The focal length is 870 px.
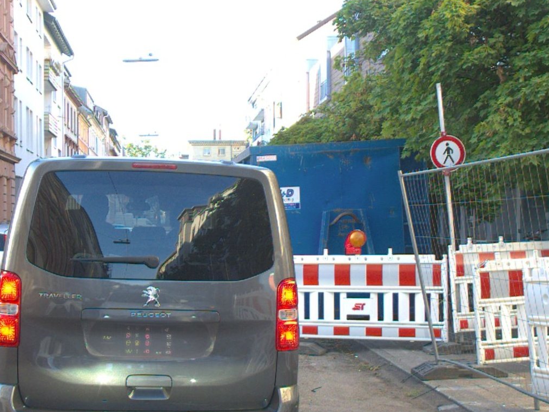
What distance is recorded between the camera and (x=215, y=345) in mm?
4917

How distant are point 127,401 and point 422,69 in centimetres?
735

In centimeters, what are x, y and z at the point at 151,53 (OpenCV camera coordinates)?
(-461, -544, 3256)

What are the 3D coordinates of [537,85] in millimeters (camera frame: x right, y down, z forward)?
(2852, -1244, 9713)

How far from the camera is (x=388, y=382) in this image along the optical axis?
29.4 feet

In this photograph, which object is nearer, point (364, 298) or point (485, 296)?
point (485, 296)

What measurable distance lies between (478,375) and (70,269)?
5.08 meters

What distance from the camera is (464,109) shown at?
12.5 metres

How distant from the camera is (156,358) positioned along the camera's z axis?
487 centimetres

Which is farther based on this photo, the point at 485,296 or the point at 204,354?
the point at 485,296

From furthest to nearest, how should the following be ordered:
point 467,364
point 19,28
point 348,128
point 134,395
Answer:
1. point 19,28
2. point 348,128
3. point 467,364
4. point 134,395

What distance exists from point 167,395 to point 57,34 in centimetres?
5058

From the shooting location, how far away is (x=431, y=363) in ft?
29.1

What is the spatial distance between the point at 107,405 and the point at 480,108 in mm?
8048

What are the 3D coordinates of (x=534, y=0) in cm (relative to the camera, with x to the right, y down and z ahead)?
(294, -221, 1013)

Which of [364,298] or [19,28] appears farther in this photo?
[19,28]

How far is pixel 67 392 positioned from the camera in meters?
4.77

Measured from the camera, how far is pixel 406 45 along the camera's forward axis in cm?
1178

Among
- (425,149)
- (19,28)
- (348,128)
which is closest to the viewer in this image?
(425,149)

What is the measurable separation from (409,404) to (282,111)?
64636mm

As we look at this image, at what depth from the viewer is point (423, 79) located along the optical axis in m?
12.1

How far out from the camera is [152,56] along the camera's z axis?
3253cm

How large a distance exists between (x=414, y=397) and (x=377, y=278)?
2.70 meters
